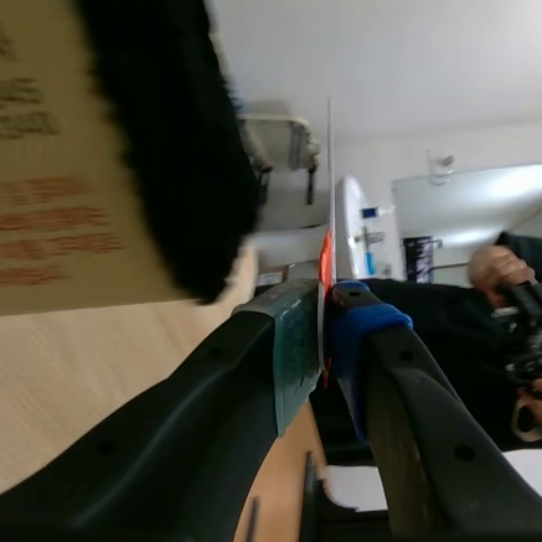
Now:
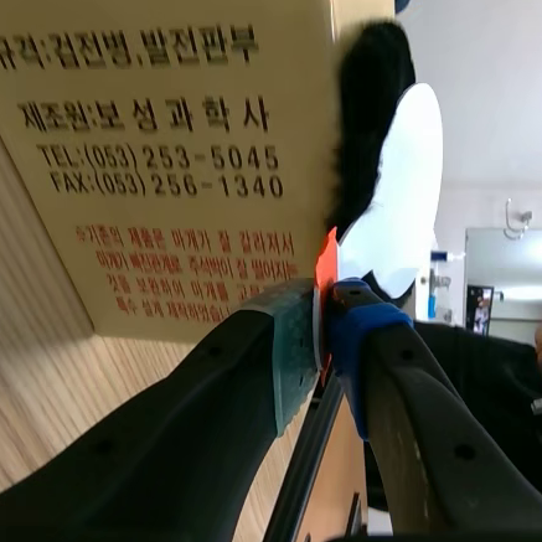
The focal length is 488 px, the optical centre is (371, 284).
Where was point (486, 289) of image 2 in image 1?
[424, 239]
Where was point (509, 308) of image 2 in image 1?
[446, 253]
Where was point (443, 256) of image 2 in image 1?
[373, 211]
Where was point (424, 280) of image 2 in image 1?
[358, 239]
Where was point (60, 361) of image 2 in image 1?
out of view
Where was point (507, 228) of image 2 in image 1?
[432, 175]
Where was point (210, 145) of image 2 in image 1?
out of view
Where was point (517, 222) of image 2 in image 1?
[441, 168]
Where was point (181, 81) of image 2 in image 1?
out of view
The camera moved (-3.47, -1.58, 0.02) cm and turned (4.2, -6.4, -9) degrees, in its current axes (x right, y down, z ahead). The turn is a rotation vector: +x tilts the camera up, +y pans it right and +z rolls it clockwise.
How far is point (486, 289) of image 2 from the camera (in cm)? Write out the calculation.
Same point in image 1: (424, 239)
Lens distortion: small
Corrected for the turn = (424, 239) rotated by (-4.2, 6.4, 9) degrees = (483, 288)
Shift in x = 483 - 486 = -3 px, too small to triangulate
Estimated depth: about 295.3 cm
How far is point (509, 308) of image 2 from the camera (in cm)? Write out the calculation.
Same point in image 1: (446, 253)
Lens distortion: small
Corrected for the turn = (446, 253) rotated by (-4.2, 6.4, 9) degrees = (504, 305)
Shift in x = 504 - 509 = -5 px, too small to triangulate
Estimated depth: about 303.8 cm
